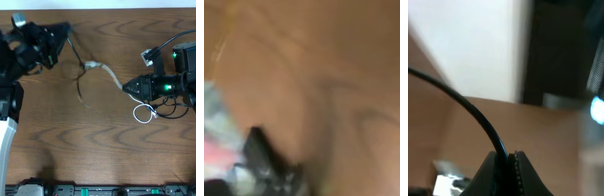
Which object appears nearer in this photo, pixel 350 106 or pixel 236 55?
pixel 350 106

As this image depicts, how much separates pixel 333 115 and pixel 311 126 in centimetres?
5.8

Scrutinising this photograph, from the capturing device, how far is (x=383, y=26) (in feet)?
1.346

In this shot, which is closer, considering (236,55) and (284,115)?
(284,115)

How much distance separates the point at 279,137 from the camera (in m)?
0.600

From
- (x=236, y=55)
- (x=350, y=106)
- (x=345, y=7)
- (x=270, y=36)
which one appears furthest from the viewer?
(x=236, y=55)

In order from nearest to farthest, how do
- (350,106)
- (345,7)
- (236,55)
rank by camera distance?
(350,106) → (345,7) → (236,55)

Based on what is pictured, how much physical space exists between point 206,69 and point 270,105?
1.269 ft

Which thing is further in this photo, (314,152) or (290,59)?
(290,59)

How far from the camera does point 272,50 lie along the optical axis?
26.47 inches

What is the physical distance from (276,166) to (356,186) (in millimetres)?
185

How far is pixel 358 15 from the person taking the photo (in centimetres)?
45.6

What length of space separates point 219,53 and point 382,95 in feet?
2.080

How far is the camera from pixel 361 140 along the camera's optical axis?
1.379 ft

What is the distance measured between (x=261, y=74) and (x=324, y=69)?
220mm

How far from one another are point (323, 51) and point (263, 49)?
0.223 meters

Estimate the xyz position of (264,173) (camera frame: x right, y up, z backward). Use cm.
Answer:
(-6.0, -12.8, -57.2)

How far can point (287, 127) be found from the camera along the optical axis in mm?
582

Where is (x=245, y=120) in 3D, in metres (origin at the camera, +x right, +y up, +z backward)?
(-0.119, -0.047, -0.733)

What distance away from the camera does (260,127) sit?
0.667 m

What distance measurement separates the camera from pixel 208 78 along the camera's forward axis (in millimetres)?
973

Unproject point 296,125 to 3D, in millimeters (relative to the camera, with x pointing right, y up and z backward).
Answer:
(-7, -46, -559)

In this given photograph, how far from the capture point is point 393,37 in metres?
0.391
